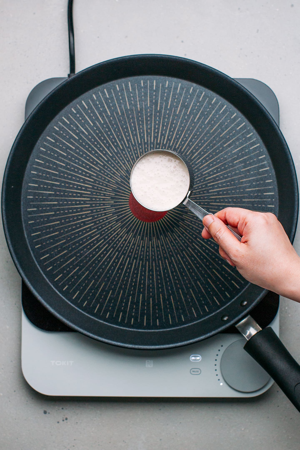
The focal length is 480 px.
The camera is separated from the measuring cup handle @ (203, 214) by 18.1 inches.
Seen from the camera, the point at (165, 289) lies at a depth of 19.3 inches.
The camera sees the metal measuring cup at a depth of 18.0 inches.
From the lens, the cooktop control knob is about 20.1 inches away.
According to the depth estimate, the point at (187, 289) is 19.4 inches from the camera.
